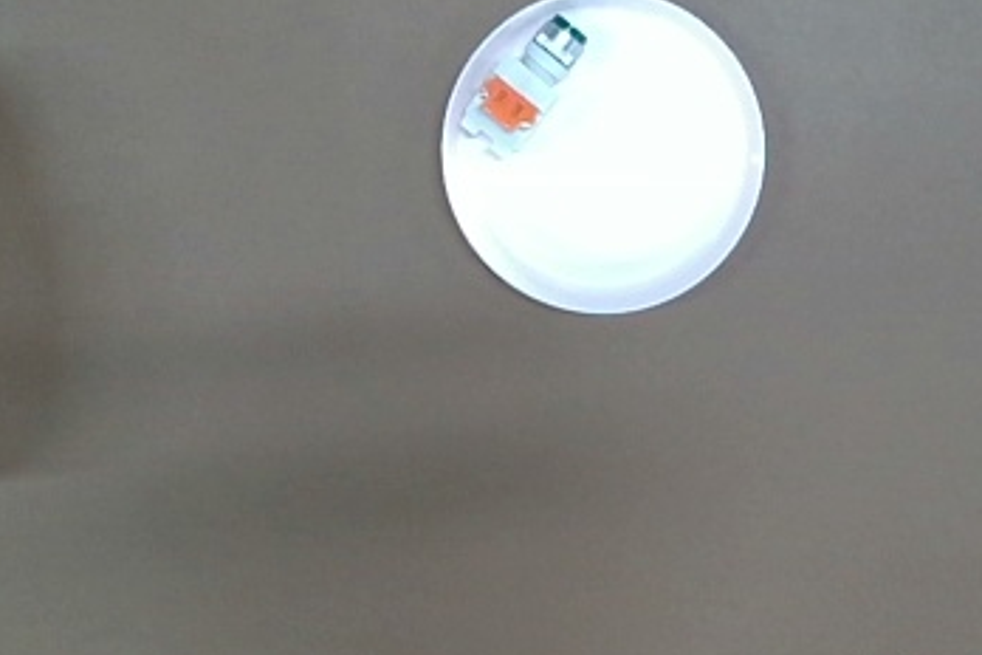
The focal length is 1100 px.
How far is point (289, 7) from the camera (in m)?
0.63
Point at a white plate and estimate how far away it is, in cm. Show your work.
Location: (625, 196)
Edges: (444, 151), (763, 151)
Span in the image = 763 - 444 = 319 px
Real span ≈ 18.3 cm
Distance = focal length × real span / span in the image = 1100 × 18.3 / 319 = 63.1 cm
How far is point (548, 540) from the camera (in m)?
0.67
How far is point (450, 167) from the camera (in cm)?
62.9
